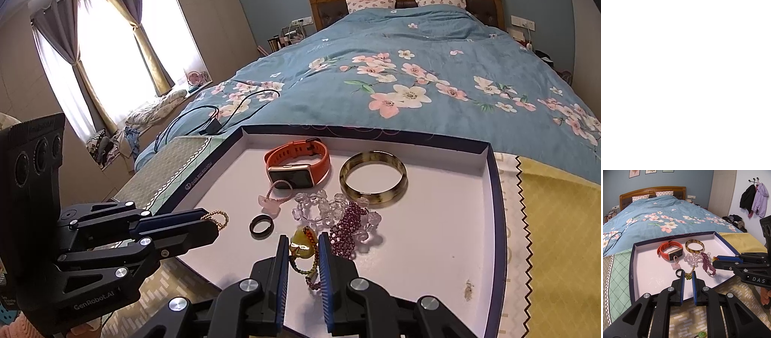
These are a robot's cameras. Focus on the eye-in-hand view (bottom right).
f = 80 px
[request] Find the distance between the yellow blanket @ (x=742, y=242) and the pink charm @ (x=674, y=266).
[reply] 35.2 centimetres
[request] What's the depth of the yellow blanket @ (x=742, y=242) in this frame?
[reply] 32.9 centimetres
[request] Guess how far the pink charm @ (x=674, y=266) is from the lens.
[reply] 18.4 centimetres
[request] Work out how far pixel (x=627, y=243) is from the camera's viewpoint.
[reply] 32.3 centimetres
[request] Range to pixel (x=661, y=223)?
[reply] 48.8 centimetres
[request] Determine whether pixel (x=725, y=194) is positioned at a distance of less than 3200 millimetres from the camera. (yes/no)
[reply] yes
